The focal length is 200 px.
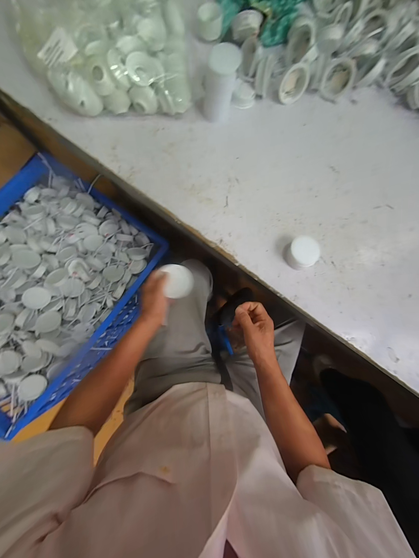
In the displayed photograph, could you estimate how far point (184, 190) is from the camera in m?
0.450

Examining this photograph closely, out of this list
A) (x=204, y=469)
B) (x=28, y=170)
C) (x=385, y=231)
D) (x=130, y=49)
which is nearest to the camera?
(x=204, y=469)

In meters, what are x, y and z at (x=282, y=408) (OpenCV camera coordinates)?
(0.129, 0.228, 0.352)

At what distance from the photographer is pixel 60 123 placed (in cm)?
45.2

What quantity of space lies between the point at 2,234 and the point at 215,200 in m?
0.788

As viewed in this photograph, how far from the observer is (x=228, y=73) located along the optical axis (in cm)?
41.4

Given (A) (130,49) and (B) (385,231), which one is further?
(B) (385,231)

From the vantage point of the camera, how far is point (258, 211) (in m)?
0.456

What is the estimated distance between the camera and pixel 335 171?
0.494 metres

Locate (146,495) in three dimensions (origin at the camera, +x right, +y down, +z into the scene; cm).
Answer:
(-5.9, 20.0, 18.5)

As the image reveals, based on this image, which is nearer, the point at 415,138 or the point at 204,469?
the point at 204,469

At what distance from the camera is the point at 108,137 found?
1.504 ft

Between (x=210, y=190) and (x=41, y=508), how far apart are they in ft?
1.694

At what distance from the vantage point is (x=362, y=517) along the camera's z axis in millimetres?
253

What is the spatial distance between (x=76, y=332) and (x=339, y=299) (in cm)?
83.8

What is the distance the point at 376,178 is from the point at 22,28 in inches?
34.11

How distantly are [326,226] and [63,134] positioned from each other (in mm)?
635

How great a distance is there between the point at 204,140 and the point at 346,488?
27.29 inches

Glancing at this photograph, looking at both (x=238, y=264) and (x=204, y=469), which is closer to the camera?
(x=204, y=469)

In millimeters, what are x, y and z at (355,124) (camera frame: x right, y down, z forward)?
(388, -413, 533)

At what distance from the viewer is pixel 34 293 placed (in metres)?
0.683

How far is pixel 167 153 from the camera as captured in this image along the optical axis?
46.4cm

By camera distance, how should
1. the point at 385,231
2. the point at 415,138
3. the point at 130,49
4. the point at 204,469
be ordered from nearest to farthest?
the point at 204,469
the point at 130,49
the point at 385,231
the point at 415,138
